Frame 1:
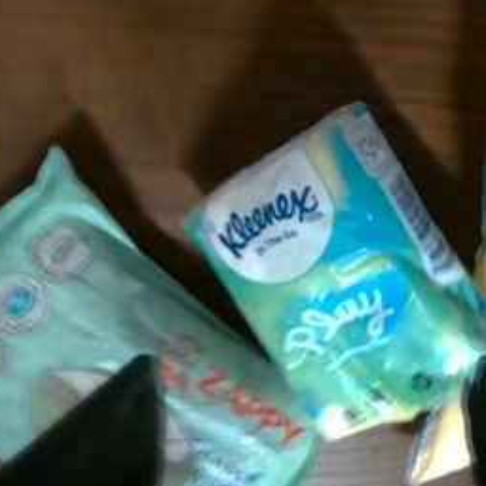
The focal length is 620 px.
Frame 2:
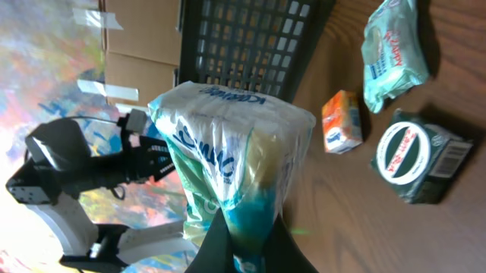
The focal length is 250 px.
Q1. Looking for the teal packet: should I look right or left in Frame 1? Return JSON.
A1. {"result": "left"}

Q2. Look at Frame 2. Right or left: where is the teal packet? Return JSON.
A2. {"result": "right"}

